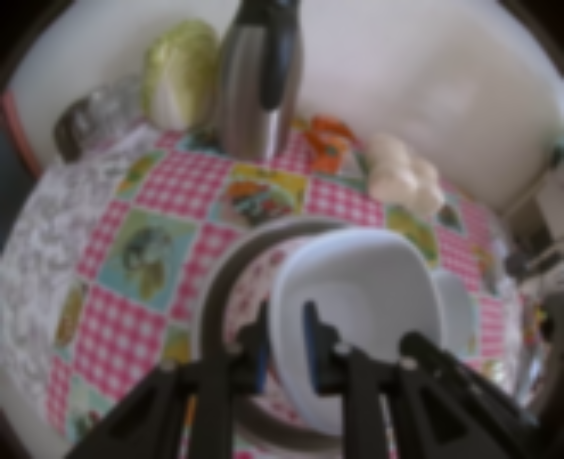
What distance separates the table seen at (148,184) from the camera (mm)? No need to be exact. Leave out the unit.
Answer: 265
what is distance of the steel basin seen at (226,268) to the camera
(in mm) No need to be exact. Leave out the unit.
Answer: 179
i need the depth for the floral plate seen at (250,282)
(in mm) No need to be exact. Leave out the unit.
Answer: 188
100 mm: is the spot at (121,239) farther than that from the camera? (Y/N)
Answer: Y
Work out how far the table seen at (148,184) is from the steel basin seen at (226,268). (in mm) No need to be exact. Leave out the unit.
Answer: 209
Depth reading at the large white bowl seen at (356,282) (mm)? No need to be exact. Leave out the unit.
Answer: 150
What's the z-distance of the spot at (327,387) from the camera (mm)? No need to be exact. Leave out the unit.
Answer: 62
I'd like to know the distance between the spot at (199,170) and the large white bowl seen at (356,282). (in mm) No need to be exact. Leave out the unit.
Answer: 268
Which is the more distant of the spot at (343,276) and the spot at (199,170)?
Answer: spot at (199,170)
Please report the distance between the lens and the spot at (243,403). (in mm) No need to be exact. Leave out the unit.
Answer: 131
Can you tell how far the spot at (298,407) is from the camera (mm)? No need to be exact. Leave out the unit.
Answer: 73
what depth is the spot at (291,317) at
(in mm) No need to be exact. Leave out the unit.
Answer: 137
